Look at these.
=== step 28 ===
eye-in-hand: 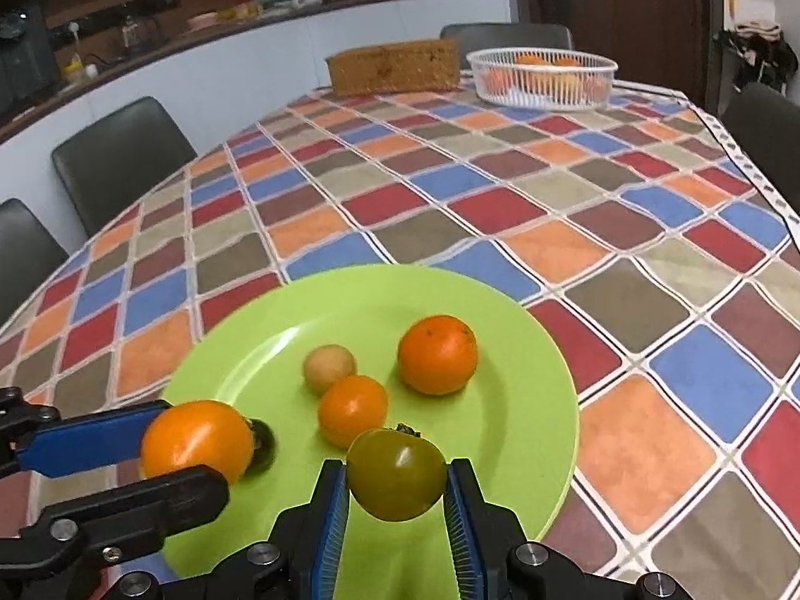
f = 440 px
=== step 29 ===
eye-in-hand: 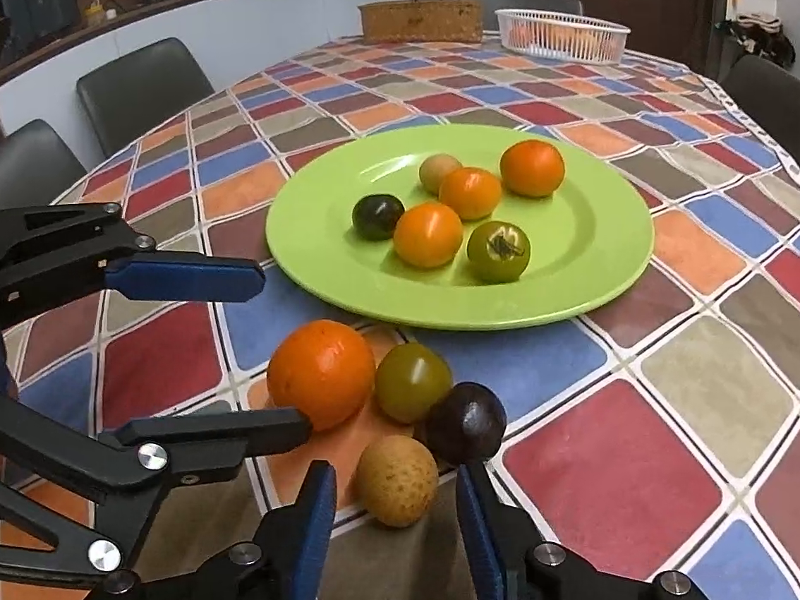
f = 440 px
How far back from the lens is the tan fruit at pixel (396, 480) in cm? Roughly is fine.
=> 12 centimetres
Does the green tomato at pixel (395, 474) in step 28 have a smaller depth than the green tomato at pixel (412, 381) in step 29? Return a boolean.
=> true
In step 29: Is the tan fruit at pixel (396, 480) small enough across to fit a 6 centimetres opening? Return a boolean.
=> true
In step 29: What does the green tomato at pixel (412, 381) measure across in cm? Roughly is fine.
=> 3 centimetres
